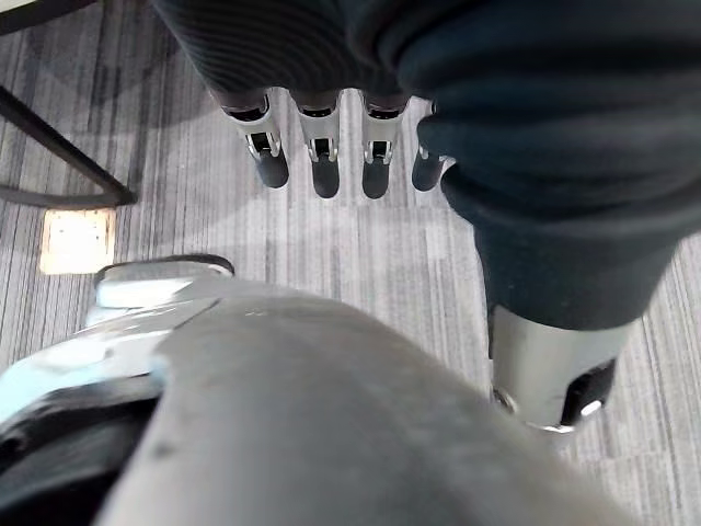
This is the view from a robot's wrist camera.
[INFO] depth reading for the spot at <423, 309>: 0.556 meters
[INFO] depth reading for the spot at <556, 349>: 0.077 meters
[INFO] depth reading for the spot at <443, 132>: 0.062 meters
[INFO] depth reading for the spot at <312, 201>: 0.564 meters
